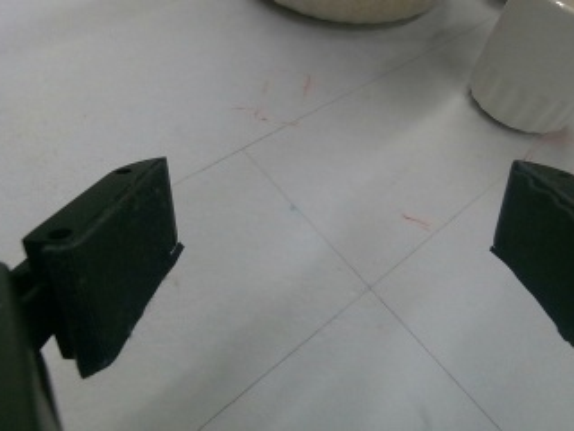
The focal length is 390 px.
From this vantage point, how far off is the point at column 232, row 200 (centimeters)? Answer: 17.9 centimeters.
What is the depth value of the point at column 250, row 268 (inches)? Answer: 6.4 inches.
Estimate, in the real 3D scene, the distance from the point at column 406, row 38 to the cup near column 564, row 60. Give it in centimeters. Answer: 10.7 centimeters.
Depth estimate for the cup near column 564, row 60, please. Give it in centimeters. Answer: 16.9 centimeters.
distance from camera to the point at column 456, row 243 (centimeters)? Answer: 17.2 centimeters.
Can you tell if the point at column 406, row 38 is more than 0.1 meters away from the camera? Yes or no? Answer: Yes.
